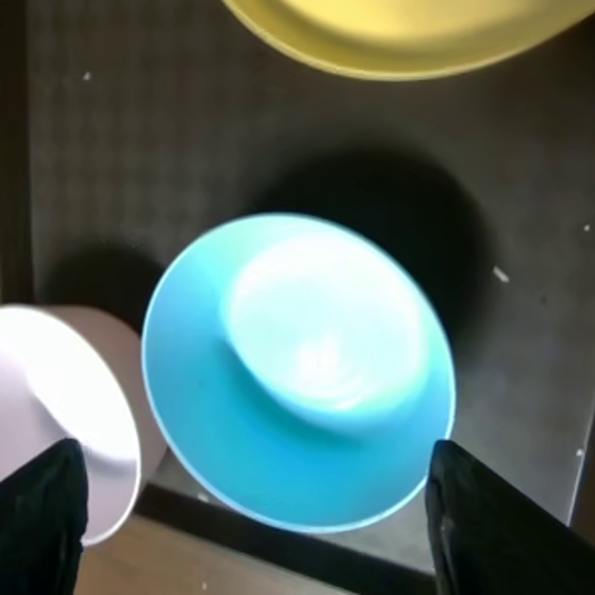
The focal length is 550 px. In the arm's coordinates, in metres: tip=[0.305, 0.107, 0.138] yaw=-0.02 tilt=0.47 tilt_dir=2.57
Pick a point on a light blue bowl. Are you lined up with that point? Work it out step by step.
Light blue bowl: pixel (317, 470)
Spot straight below the gripper: (390, 313)
Gap right in the picture ≈ -0.025 m
Gap up in the picture ≈ -0.067 m
Picture right, in the arm's axes = (cos(yaw), sin(yaw)) = (cos(-0.02), sin(-0.02)) = (1.000, -0.020)
Picture up, in the arm's axes = (-sin(yaw), cos(yaw)) = (0.020, 1.000)
Move = gap right × picture right + gap up × picture up = -0.025 × (1.000, -0.020) + (-0.067) × (0.020, 1.000) = (-0.026, -0.067) m
New position = tip + move = (0.305, 0.107) + (-0.026, -0.067) = (0.279, 0.040) m
Length of the move = √((-0.026)² + (-0.067)²) = 0.072 m
Lined up (within 0.02 m)? 0.072 ≥ 0.02, so no
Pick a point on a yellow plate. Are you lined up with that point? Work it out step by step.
Yellow plate: pixel (369, 31)
Spot straight below the gripper: (390, 313)
Gap right in the picture ≈ -0.013 m
Gap up in the picture ≈ 0.109 m
Picture right, in the arm's axes = (cos(yaw), sin(yaw)) = (cos(-0.02), sin(-0.02)) = (1.000, -0.020)
Picture up, in the arm's axes = (-sin(yaw), cos(yaw)) = (0.020, 1.000)
Move = gap right × picture right + gap up × picture up = -0.013 × (1.000, -0.020) + 0.109 × (0.020, 1.000) = (-0.011, 0.109) m
New position = tip + move = (0.305, 0.107) + (-0.011, 0.109) = (0.294, 0.216) m
Length of the move = √((-0.011)² + 0.109²) = 0.110 m
Lined up (within 0.02 m)? 0.110 ≥ 0.02, so no
